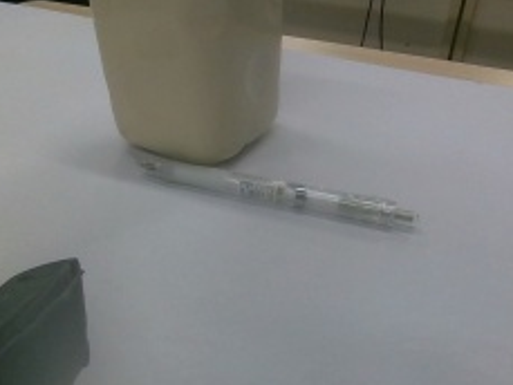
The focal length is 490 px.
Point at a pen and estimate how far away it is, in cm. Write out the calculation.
Location: (366, 209)
Opposite edges: (143, 164), (415, 219)
Apparent size = sqrt((415 - 143)^2 + (219 - 164)^2) = 278 px
Real size ≈ 14.7 cm
Depth = focal length * real size / apparent size = 490 * 14.7 / 278 = 25.9 cm
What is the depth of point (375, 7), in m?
1.367
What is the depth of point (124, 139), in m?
0.302
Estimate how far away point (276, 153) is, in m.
0.289
